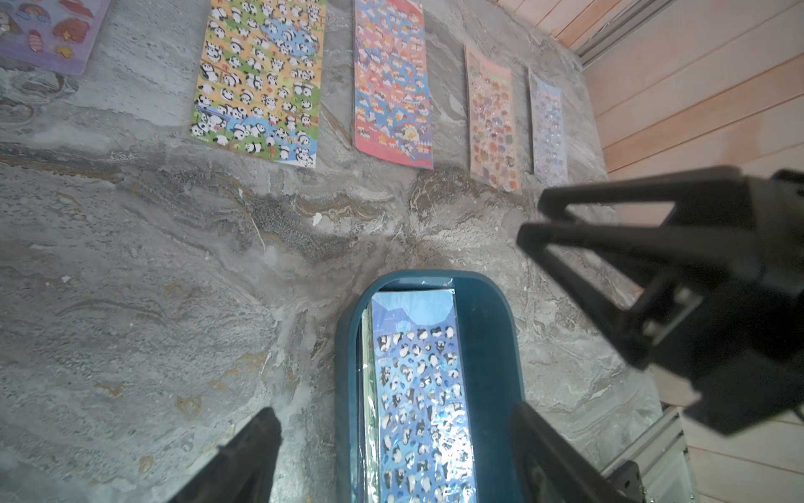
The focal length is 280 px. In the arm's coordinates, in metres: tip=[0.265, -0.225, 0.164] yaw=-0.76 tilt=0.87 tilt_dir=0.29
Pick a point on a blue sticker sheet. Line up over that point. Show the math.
Blue sticker sheet: pixel (425, 439)
Going straight down, the gripper lands at: (298, 372)
Gap right in the image ≈ 0.098 m
Gap up in the image ≈ -0.051 m
Image right, in the arm's axes = (cos(yaw), sin(yaw)) = (cos(-0.76), sin(-0.76)) = (0.725, -0.689)
Image up, in the arm's axes = (-sin(yaw), cos(yaw)) = (0.689, 0.725)
Move = gap right * image right + gap up * image up = 0.098 * (0.725, -0.689) + (-0.051) * (0.689, 0.725) = (0.036, -0.104) m
Goal = tip + move = (0.265, -0.225) + (0.036, -0.104) = (0.301, -0.329) m
Length of the move = sqrt(0.036^2 + (-0.104)^2) = 0.110 m
Lined up already (within 0.02 m)? 0.110 >= 0.02, so no
